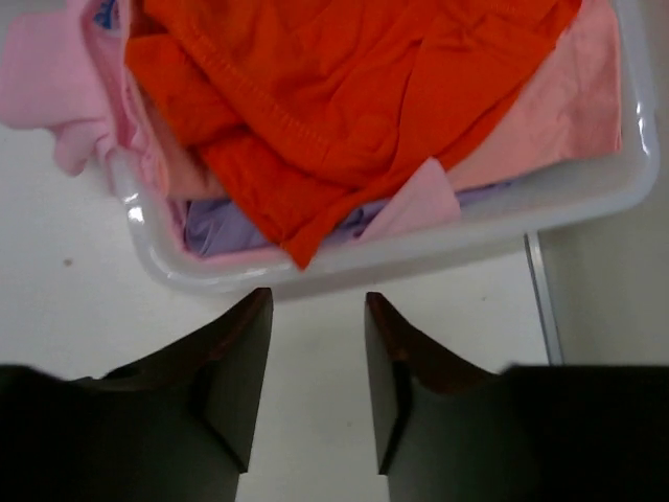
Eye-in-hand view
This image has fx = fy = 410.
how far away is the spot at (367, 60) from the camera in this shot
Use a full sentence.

From where the picture was taken, the spot at (367, 60) is about 27.7 centimetres away.

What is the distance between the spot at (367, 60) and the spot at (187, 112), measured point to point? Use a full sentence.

Between the spot at (367, 60) and the spot at (187, 112), the distance is 13.5 centimetres.

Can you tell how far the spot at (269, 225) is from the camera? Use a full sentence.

The spot at (269, 225) has a depth from the camera of 22.6 centimetres.

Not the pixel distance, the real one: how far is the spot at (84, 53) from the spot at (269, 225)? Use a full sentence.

Going straight from the spot at (84, 53) to the spot at (269, 225) covers 14.5 centimetres.

